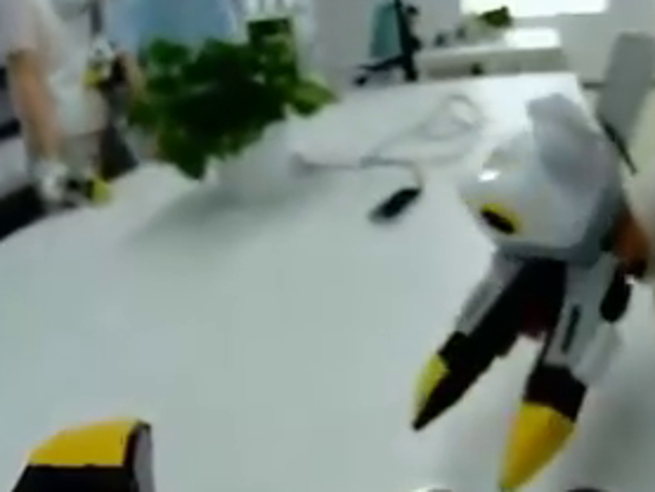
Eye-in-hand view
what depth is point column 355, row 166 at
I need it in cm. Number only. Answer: 97.4
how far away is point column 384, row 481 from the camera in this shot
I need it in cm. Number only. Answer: 30.6
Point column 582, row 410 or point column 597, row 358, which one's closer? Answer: point column 597, row 358
